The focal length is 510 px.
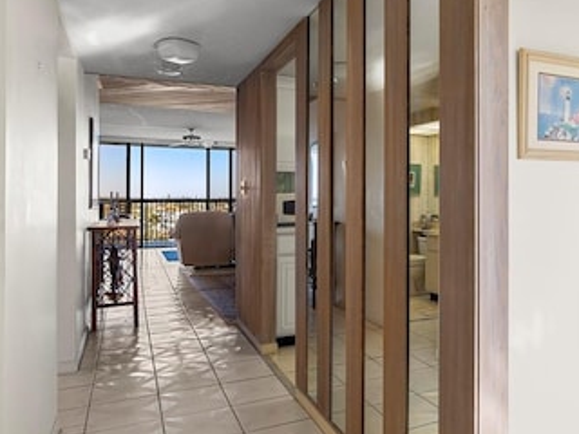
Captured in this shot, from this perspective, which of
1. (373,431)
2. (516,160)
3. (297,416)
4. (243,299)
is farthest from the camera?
(243,299)

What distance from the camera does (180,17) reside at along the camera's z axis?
3.01 metres

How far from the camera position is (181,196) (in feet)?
41.0

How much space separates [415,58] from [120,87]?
5.07 meters

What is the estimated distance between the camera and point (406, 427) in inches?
72.1

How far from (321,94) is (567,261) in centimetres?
157

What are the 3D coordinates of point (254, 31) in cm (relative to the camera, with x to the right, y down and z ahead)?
(-19, -116, 323)

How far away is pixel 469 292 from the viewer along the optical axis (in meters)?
1.43

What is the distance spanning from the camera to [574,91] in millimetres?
1522

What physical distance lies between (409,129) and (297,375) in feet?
6.35

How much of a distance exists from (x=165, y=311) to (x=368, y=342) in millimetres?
3863

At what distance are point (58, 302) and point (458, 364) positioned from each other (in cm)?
304

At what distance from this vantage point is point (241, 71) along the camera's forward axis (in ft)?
14.1

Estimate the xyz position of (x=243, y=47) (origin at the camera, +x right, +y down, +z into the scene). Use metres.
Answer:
(-0.29, -1.18, 3.61)

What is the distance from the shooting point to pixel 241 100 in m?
4.77

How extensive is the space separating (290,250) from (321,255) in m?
1.43

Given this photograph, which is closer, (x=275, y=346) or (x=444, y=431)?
(x=444, y=431)

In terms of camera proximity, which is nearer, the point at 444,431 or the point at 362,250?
the point at 444,431

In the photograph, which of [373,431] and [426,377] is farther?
[373,431]

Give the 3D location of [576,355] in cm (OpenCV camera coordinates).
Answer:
(98, 47, 159)

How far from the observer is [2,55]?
1.75 m

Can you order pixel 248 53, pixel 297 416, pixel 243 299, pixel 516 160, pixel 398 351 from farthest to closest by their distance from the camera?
pixel 243 299 > pixel 248 53 > pixel 297 416 > pixel 398 351 > pixel 516 160

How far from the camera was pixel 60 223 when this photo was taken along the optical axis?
3.79m
